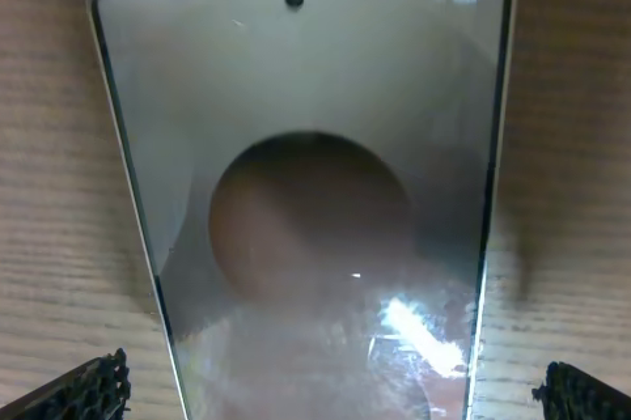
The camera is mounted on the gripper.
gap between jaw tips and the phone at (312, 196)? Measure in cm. 4.3cm, roughly.
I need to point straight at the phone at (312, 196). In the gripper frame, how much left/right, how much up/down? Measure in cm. Move 0.6cm left and 3.9cm up.
